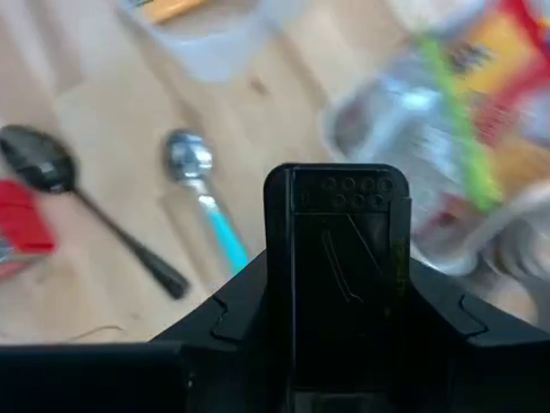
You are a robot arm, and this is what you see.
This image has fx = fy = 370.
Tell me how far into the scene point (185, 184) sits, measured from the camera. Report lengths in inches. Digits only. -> 13.0
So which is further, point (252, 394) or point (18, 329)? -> point (18, 329)
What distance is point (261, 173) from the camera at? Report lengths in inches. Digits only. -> 13.0
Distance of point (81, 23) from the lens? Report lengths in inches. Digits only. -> 14.0
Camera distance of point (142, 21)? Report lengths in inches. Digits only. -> 13.8
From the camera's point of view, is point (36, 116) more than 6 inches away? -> Yes
